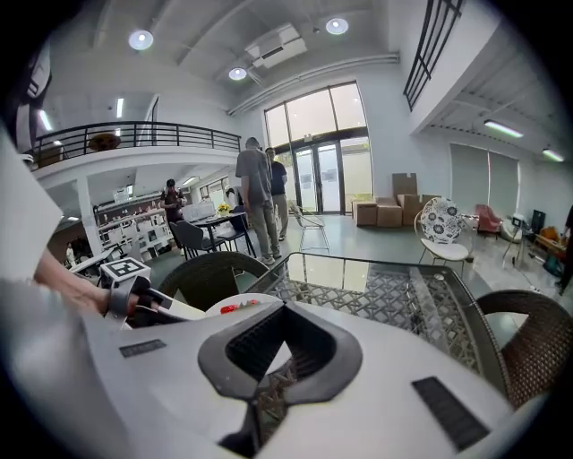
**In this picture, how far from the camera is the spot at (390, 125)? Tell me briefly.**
About 2.17 m from the camera.

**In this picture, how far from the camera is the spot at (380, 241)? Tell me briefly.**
About 1.85 m from the camera.

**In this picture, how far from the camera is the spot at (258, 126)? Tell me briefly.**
About 3.67 m from the camera.

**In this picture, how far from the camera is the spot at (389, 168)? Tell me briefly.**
About 2.54 m from the camera.

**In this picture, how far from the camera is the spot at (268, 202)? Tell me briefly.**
About 1.58 m from the camera.

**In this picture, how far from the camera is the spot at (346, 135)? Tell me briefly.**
About 2.97 m from the camera.

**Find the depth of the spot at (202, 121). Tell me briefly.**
Depth: 2.89 m.

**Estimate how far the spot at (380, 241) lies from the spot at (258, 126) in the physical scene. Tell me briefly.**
The distance is about 4.69 m.

